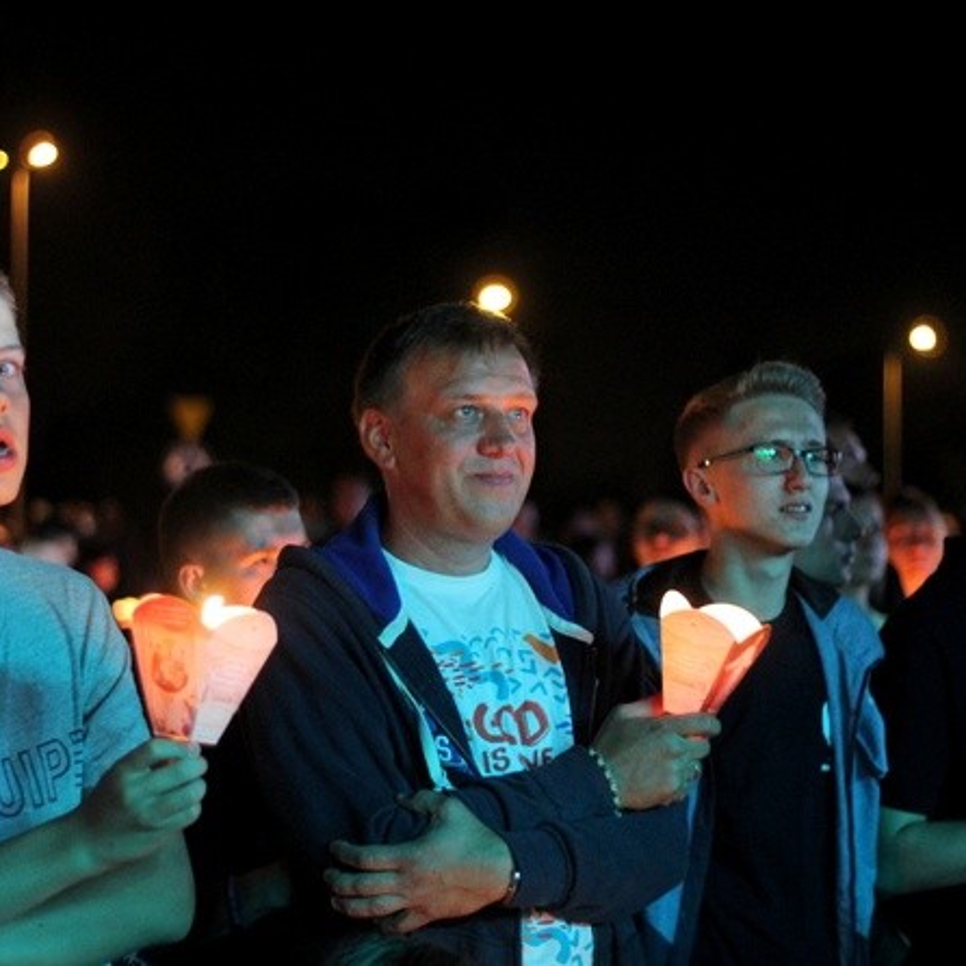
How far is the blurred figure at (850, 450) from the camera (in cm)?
781.6
